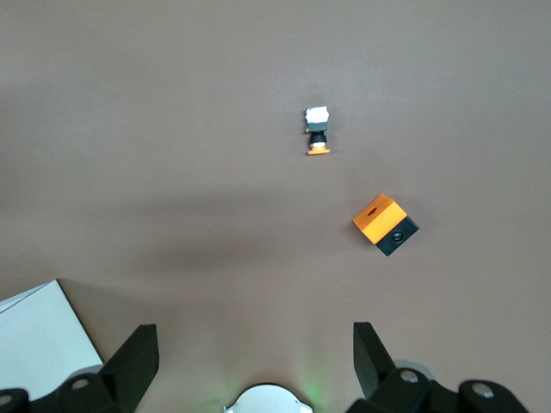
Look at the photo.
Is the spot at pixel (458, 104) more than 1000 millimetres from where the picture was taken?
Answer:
No
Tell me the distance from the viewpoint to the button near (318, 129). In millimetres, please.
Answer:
553 millimetres
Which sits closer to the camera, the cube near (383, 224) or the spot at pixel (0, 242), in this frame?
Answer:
The cube near (383, 224)
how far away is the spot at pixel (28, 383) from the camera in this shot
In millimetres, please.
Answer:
511 millimetres
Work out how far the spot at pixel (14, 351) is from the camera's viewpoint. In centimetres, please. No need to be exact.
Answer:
51 centimetres
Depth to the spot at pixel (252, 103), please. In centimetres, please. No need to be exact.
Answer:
57 centimetres
